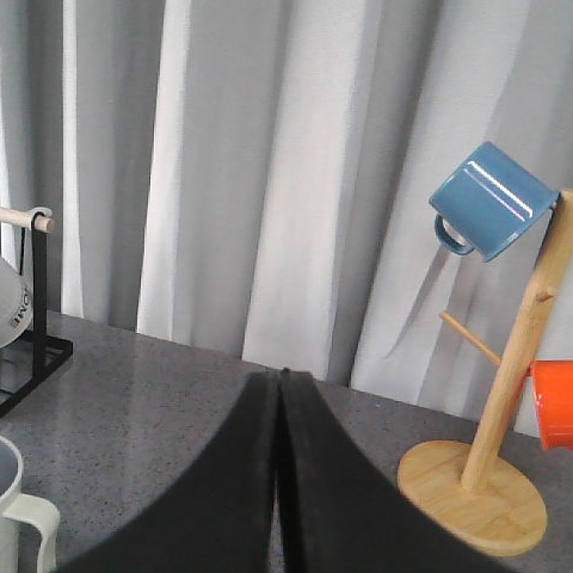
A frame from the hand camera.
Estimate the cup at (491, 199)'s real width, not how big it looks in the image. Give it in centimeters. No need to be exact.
approximately 6 centimetres
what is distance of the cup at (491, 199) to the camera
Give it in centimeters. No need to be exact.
approximately 43 centimetres
